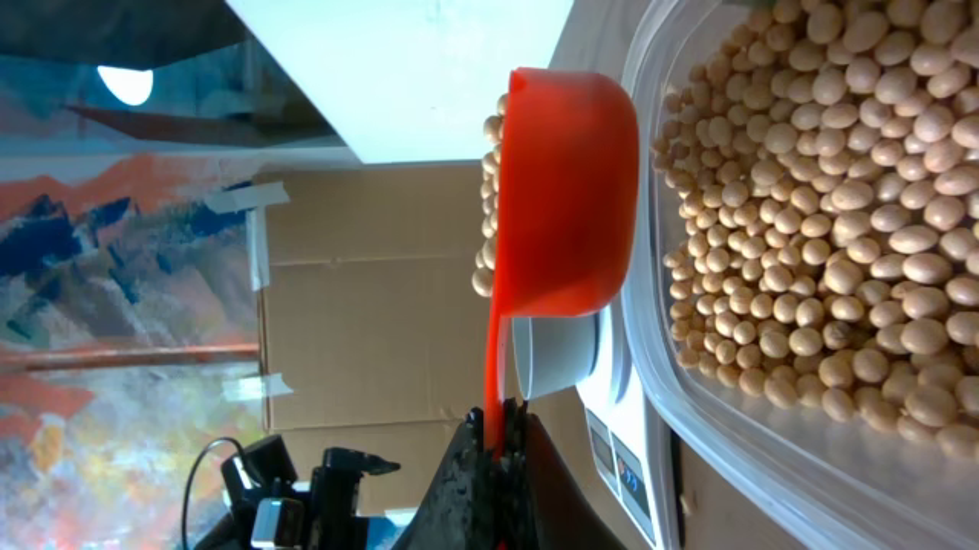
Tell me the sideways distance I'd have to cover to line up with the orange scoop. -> right by 1.7 cm
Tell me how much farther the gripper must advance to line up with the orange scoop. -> 2.9 cm
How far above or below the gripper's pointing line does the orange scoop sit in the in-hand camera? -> up by 5.0 cm
